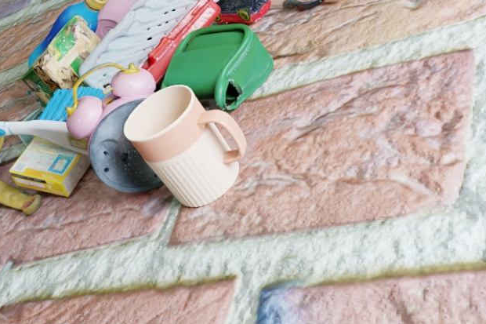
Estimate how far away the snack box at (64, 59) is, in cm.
112.5
